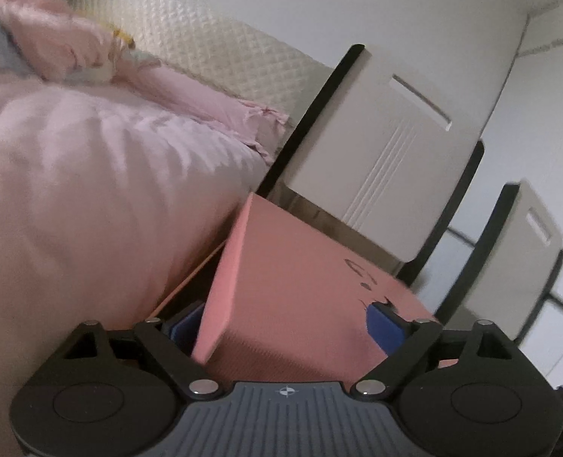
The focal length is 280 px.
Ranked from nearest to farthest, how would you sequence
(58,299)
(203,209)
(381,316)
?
(58,299)
(381,316)
(203,209)

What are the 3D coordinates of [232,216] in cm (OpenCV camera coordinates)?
(-6.5, -1.6, 37.4)

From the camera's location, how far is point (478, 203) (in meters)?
1.053

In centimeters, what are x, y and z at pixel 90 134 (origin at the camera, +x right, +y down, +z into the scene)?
(-13.9, -7.0, 16.4)

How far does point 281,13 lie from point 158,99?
0.841 m

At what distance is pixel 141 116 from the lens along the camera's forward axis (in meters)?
0.381

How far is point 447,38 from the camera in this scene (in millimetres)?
1105

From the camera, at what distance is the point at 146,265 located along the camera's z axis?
15.1 cm

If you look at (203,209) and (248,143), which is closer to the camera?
(203,209)

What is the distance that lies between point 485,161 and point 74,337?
5.073 ft

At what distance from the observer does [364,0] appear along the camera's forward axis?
1.083 metres

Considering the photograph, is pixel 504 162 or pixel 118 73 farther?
pixel 504 162

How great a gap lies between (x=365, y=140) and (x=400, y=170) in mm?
85

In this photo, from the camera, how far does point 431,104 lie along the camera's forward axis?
458 mm

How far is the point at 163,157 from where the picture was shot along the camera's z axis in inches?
9.26

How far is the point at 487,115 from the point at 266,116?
1.275 m

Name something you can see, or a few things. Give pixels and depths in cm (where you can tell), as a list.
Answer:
- pink duvet (82, 180): 12.4 cm
- quilted cream headboard (214, 44): 108.0 cm
- pink cardboard box (290, 286)
- pink pillow (55, 33)

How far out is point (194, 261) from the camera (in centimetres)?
22.7
